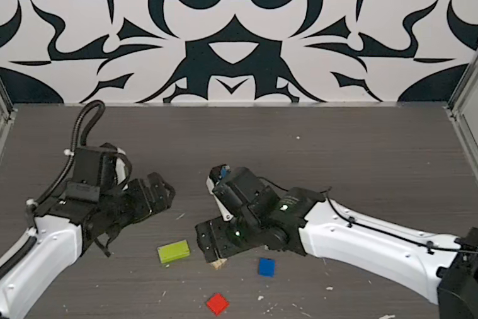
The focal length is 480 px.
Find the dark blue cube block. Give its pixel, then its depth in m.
(269, 267), 0.949 m
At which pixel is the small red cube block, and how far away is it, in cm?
(217, 304), 89.6 cm
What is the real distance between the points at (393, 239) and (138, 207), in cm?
41.3
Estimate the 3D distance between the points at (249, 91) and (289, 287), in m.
0.535
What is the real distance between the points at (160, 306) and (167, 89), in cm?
57.1
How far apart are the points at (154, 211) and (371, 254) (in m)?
0.373
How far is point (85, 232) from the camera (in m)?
0.633
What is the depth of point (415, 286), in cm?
51.8
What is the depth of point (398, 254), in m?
0.521
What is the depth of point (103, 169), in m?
0.704
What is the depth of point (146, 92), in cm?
125.3
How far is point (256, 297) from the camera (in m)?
0.912
